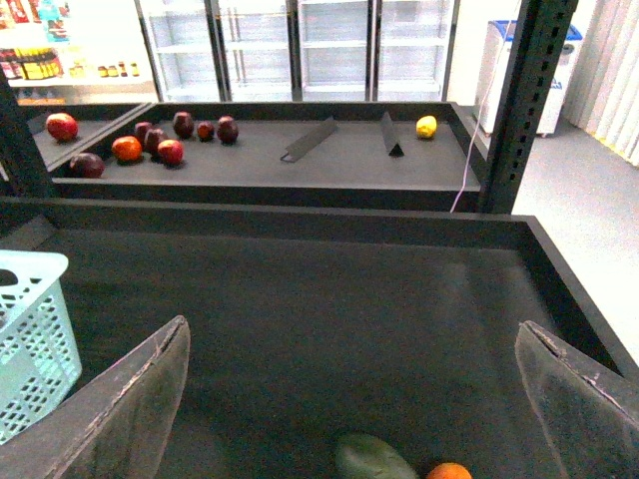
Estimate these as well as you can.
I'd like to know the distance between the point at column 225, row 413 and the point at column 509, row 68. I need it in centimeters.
73.1 centimetres
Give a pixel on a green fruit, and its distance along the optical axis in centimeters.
column 371, row 460, 43.1 centimetres
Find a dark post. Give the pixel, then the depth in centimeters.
column 519, row 100, 69.3 centimetres
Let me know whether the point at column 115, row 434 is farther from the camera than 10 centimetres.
no
